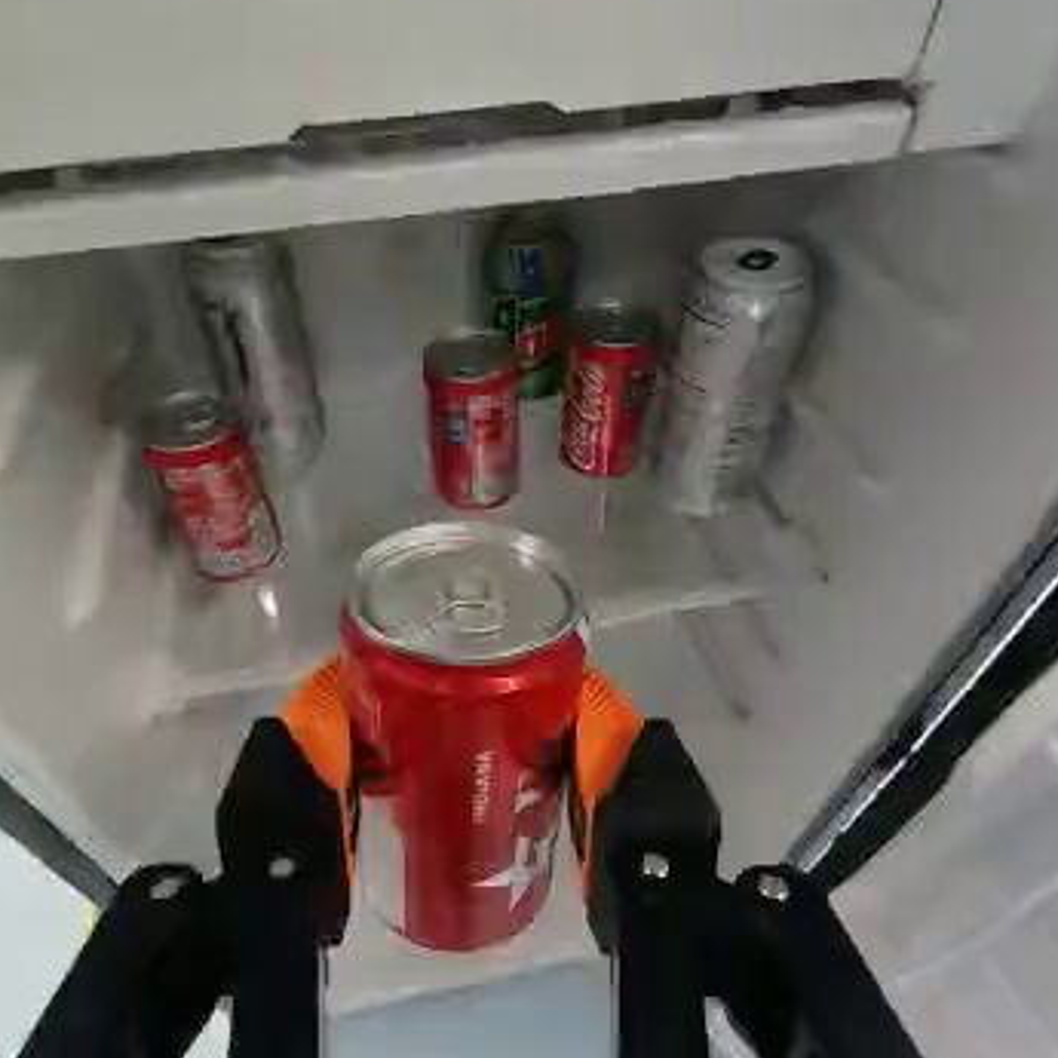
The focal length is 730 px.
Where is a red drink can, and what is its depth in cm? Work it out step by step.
Position in the image: (467, 366)
Opposite edges: (427, 418), (516, 418)
Span in the image = 516 − 427 = 89 px
Real span ≈ 5.3 cm
Distance from the camera = focal length × real span ÷ span in the image = 730 × 5.3 ÷ 89 = 43.5 cm
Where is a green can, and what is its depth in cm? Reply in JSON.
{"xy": [529, 253], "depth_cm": 44.9}
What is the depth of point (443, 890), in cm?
19.3
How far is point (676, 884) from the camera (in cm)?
12.6
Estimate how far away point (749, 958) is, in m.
0.116
